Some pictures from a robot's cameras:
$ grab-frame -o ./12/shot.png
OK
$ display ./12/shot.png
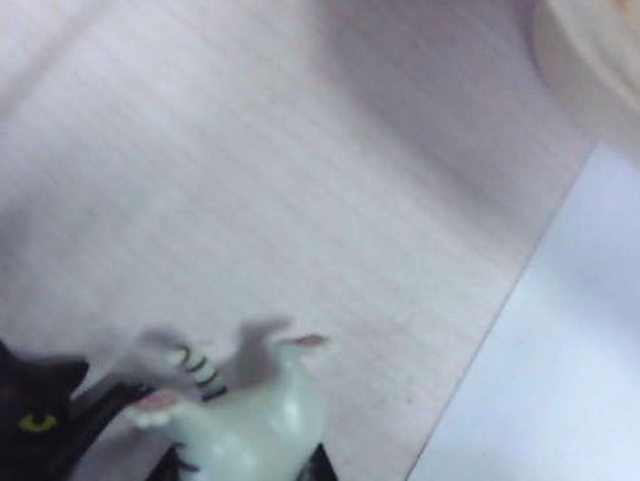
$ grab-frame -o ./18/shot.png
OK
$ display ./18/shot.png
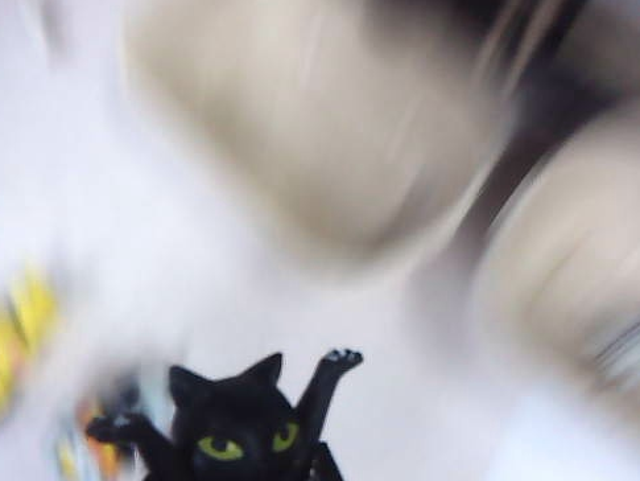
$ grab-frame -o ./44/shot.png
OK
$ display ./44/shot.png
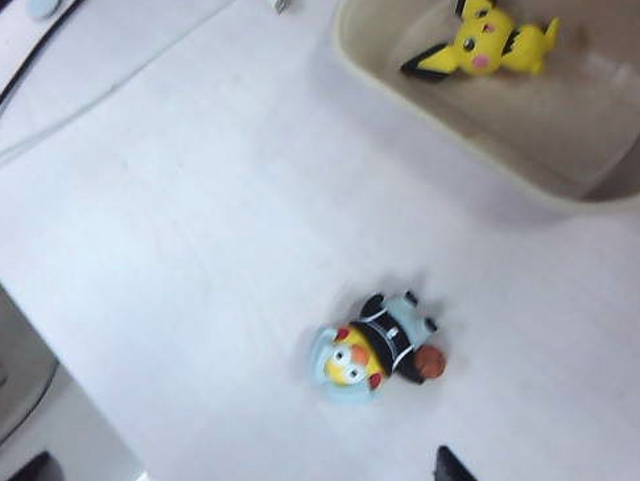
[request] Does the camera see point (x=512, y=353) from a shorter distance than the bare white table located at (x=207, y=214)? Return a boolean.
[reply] True
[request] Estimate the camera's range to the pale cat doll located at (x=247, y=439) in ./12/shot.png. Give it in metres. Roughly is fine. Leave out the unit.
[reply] 0.09
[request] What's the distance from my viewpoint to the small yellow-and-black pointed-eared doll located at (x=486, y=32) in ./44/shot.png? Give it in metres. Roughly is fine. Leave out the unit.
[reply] 0.31
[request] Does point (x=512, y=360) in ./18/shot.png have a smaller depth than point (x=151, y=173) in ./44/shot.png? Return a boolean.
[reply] True
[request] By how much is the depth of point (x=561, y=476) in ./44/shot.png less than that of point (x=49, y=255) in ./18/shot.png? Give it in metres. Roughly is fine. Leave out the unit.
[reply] 0.06
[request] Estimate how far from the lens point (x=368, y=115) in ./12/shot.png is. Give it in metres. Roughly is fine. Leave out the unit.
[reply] 0.11
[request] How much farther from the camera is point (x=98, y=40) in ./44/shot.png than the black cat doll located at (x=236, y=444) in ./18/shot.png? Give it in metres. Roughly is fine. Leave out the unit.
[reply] 0.35
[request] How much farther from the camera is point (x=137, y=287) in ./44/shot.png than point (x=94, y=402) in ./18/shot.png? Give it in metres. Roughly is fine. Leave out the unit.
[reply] 0.06
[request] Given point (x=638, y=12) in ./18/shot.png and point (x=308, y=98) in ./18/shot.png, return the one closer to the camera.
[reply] point (x=638, y=12) in ./18/shot.png
